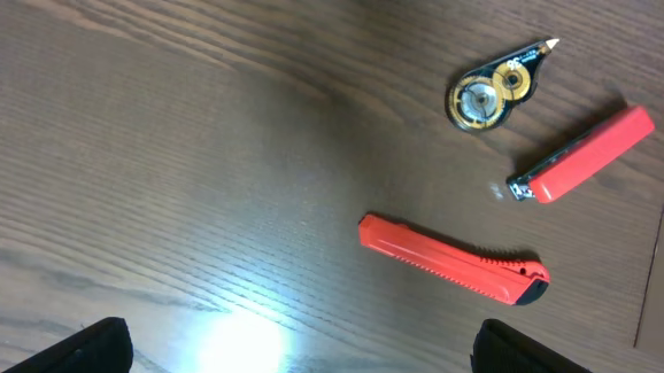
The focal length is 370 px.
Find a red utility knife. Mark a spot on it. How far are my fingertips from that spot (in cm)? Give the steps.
Where the fingertips would meet: at (295, 339), depth ~ 9.5 cm
Red utility knife: at (511, 280), depth ~ 27.9 cm
Ahead = object depth - fingertip depth = 27.9 - 9.5 = 18.4 cm
Right of the fingertips ~ 16.1 cm
Down from the fingertips ~ 2.2 cm
Straight-line distance = sqrt(ahead**2 + right**2 + down**2) = sqrt(18.4**2 + 16.1**2 + 2.2**2) = 24.5 cm
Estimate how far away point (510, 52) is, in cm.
29.0
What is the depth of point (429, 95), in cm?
29.0
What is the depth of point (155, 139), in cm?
29.1
